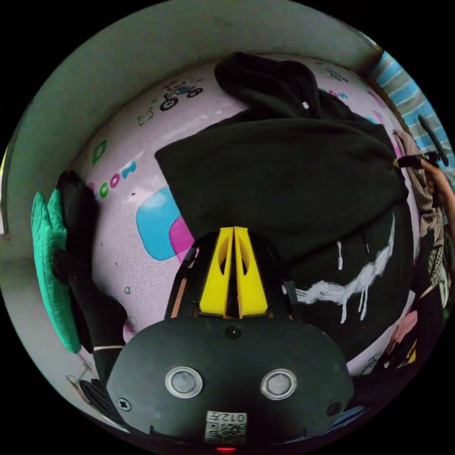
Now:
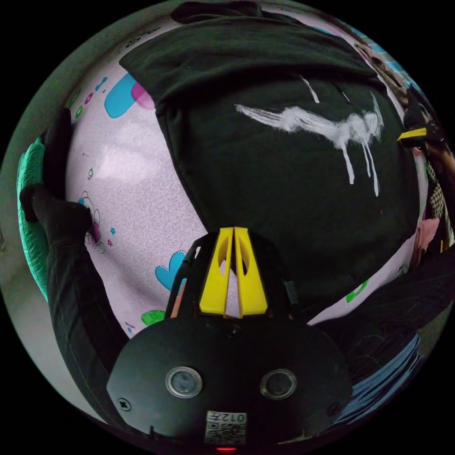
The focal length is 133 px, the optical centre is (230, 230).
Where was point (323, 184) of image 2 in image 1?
[320, 330]
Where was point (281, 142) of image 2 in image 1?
[300, 312]
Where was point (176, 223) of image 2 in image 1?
hidden
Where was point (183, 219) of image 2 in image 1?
hidden
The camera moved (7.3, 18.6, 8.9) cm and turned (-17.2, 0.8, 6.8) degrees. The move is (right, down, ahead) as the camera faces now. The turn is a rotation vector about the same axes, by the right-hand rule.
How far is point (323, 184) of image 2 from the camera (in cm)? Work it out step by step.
Match in image 1: (320, 330)
Lens distortion: too large to triangulate
Estimated depth: about 15.9 cm
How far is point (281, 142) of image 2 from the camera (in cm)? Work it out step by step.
Match in image 1: (300, 312)
Lens distortion: too large to triangulate
Estimated depth: about 14.7 cm
